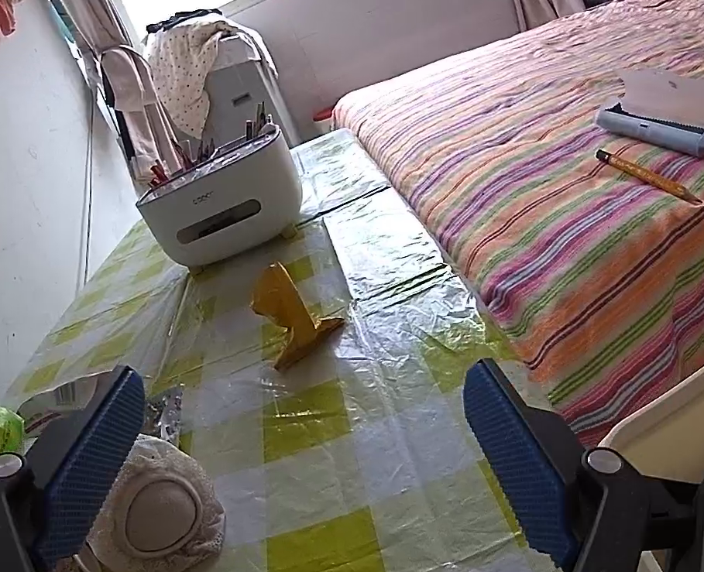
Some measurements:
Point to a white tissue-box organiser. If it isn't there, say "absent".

(223, 202)

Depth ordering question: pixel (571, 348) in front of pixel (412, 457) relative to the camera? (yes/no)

no

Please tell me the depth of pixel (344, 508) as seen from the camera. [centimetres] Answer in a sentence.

From the look of it, pixel (344, 508) is 23 centimeters from the camera.

